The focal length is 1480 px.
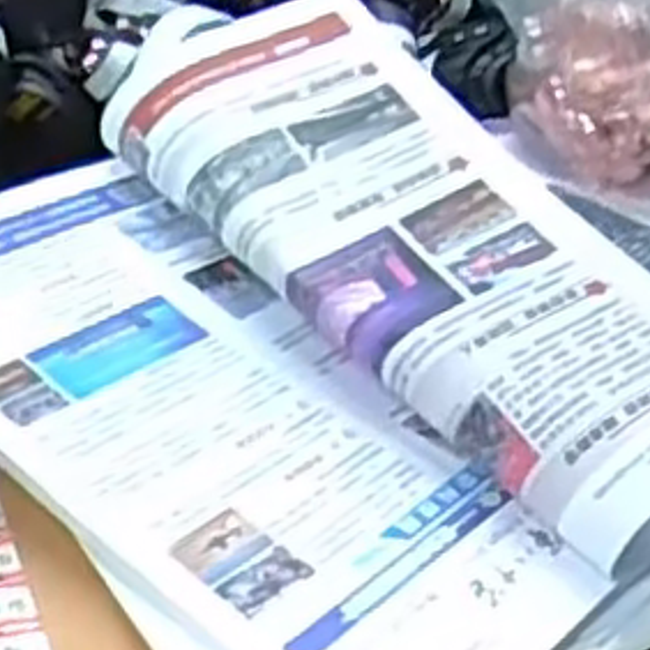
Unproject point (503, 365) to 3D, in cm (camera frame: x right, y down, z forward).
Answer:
(5.6, 1.3, 46.0)

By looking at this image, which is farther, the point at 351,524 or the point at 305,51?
the point at 305,51

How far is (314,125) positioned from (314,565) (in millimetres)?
184

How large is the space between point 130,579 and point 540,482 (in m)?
0.126

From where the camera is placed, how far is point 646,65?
61.7 cm

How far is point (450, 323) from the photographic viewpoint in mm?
479

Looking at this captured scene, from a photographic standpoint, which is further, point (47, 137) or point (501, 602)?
point (47, 137)

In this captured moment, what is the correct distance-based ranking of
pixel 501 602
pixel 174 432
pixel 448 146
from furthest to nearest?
pixel 448 146 > pixel 174 432 > pixel 501 602

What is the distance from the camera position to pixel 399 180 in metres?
0.533

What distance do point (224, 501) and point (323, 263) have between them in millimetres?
96

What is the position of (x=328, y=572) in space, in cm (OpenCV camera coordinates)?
(0.1, 7.4, 44.3)

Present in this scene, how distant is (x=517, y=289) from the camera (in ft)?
1.582

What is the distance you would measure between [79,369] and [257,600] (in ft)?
0.383

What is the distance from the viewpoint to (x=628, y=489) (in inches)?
16.64

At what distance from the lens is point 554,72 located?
2.055ft

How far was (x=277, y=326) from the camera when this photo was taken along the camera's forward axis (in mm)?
537

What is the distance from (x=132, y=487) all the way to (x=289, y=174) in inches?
5.47

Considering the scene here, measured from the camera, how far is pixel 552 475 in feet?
1.442

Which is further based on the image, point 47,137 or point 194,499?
point 47,137

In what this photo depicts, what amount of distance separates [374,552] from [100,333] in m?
0.136

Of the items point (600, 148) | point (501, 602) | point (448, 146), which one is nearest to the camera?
point (501, 602)

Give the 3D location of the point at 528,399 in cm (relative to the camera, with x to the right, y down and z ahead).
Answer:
(6.2, 2.3, 44.8)

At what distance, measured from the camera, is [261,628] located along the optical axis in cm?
42.6
